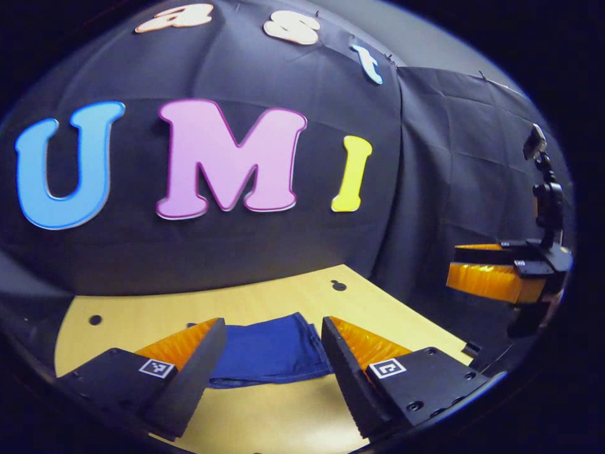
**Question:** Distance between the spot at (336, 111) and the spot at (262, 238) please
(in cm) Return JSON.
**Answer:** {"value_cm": 46.2}

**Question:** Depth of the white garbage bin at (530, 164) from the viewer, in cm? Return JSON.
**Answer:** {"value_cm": null}

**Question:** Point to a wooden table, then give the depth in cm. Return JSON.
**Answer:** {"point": [137, 315], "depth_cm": 38.3}

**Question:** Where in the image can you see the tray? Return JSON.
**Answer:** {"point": null}

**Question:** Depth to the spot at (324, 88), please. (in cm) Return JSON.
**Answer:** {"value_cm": 43.3}

